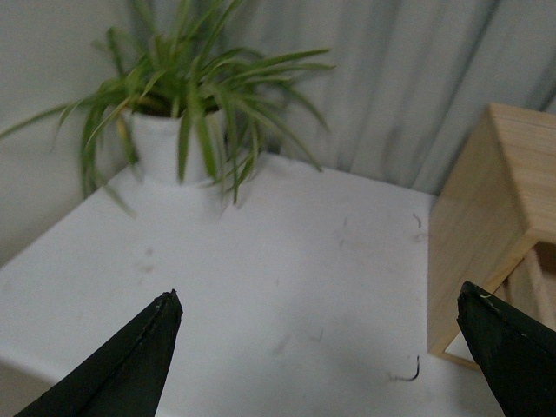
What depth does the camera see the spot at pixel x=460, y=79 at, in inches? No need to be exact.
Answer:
Close to 19 in.
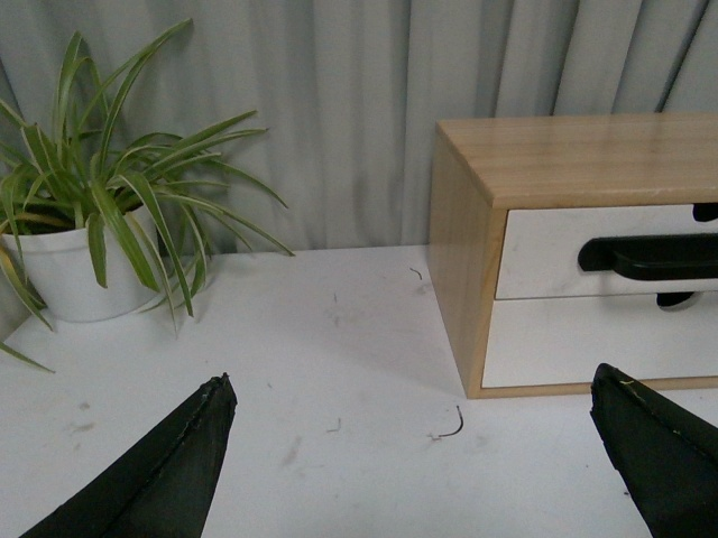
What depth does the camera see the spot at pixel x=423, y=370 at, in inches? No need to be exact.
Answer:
Close to 18 in.
